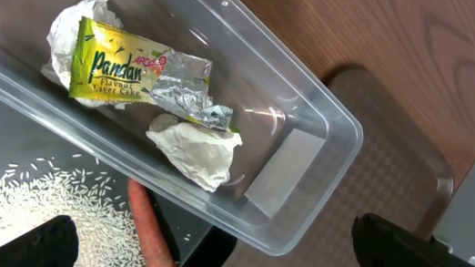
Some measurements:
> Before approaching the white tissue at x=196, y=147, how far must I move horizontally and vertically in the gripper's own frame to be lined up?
left 15 mm, down 60 mm
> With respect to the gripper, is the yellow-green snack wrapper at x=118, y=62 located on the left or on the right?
left
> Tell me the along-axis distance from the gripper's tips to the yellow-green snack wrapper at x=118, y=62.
151 mm
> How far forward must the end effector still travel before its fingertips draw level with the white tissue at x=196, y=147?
156 mm
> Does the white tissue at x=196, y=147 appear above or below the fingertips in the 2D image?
above
